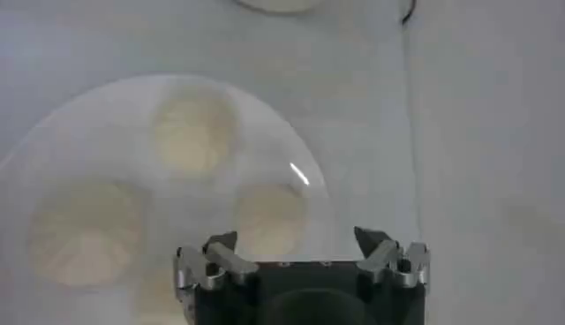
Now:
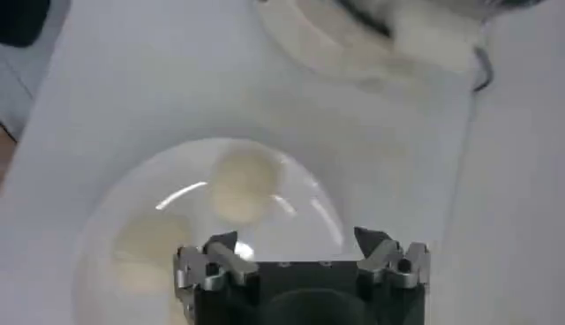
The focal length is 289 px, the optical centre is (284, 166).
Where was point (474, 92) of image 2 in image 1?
[402, 24]
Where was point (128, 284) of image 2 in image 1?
[70, 279]
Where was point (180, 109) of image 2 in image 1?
[99, 52]
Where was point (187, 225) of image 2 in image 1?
[138, 188]
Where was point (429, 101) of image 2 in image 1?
[367, 34]
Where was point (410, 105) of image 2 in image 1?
[351, 38]
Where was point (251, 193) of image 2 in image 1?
[209, 139]
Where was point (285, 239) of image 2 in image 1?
[261, 187]
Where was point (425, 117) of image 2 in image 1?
[367, 50]
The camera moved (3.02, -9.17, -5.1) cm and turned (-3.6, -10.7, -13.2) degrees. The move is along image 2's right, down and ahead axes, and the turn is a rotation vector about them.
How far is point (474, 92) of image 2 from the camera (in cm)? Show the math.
In image 1: (402, 24)
Lens distortion: small
Without the rotation = (402, 24) rotated by (3.6, 10.7, 13.2) degrees = (514, 25)
Parallax in y = 25 - 92 = -67 px
Pixels from centre = 25 - 166 = -141 px
Depth = (focal length * move down - pixels from centre * move ahead) / parallax = (289 * (-9.17) - (-141) * (-5.1)) / (-67) = (-2650.13 - 719.1) / (-67) = -3369.23 / (-67) = 50.3 cm
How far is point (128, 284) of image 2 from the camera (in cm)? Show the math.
In image 1: (70, 279)
Lens distortion: small
Without the rotation = (70, 279) rotated by (3.6, 10.7, 13.2) degrees = (132, 208)
Parallax in y = 208 - 284 = -76 px
Pixels from centre = 208 - 166 = 42 px
Depth = (focal length * move down - pixels from centre * move ahead) / parallax = (289 * (-9.17) - 42 * (-5.1)) / (-76) = (-2650.13 - (-214.2)) / (-76) = -2435.93 / (-76) = 32.1 cm
